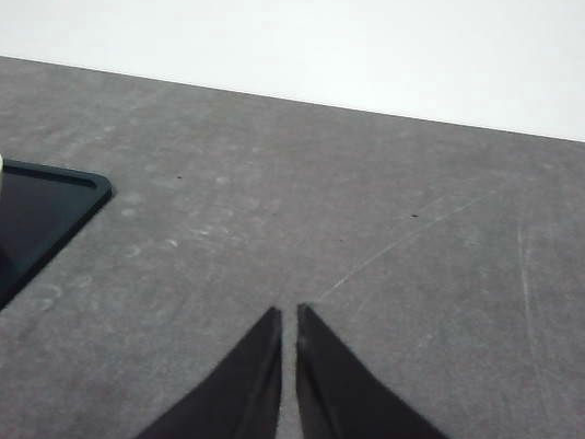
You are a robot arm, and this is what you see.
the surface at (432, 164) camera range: 0.573 metres.
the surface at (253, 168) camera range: 0.509 metres.
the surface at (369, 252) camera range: 0.401 metres.
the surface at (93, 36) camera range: 0.708 metres.
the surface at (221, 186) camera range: 0.468 metres.
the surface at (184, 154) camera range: 0.516 metres.
